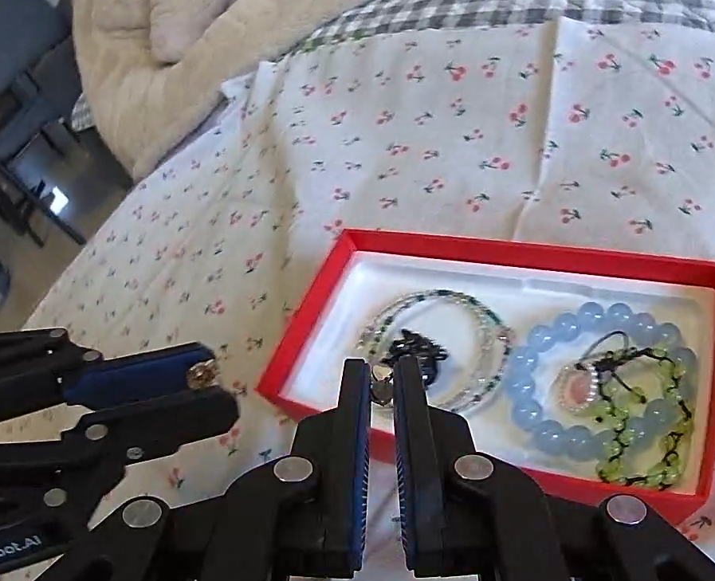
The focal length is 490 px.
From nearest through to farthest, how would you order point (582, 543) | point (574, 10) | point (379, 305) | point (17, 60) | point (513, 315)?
point (582, 543)
point (513, 315)
point (379, 305)
point (574, 10)
point (17, 60)

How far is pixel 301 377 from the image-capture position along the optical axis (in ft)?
0.719

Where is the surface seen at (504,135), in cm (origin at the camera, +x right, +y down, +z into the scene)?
(9.8, -10.2, 30.4)

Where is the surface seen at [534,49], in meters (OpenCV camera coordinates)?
(0.123, -0.168, 0.298)

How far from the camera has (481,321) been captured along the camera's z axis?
203 mm

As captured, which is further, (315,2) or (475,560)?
(315,2)

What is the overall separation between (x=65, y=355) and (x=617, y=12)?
39.8 cm

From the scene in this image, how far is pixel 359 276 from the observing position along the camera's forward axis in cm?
24.3

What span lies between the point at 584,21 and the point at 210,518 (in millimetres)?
367

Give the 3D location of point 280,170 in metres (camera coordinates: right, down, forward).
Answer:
(-0.061, -0.093, 0.374)

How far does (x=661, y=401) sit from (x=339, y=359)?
0.138m

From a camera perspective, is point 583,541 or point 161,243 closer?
point 583,541

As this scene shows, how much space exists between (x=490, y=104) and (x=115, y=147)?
2.039 ft

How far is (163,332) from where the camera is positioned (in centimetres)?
34.6

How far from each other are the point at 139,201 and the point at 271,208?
0.232 m

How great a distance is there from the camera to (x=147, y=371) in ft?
0.552

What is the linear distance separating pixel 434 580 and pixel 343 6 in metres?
0.527

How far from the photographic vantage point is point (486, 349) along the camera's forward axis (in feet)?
0.640

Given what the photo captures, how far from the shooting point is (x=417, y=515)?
0.248 feet

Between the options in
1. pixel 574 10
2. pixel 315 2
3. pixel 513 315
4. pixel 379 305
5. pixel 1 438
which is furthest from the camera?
pixel 315 2

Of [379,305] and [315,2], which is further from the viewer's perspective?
[315,2]

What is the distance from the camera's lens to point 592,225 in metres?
0.236

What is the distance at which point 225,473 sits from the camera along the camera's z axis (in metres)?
0.249
